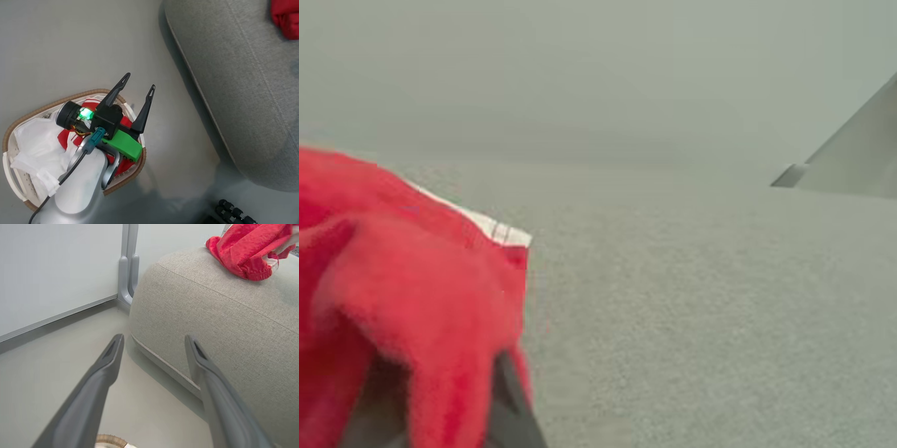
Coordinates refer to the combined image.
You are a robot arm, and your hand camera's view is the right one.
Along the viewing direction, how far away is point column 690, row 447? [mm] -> about 274 mm
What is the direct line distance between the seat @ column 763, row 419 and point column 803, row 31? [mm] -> about 667 mm
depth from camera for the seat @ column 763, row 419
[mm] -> about 317 mm
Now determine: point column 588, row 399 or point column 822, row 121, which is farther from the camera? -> point column 822, row 121
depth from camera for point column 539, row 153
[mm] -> about 811 mm
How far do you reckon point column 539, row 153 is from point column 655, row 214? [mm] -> about 415 mm
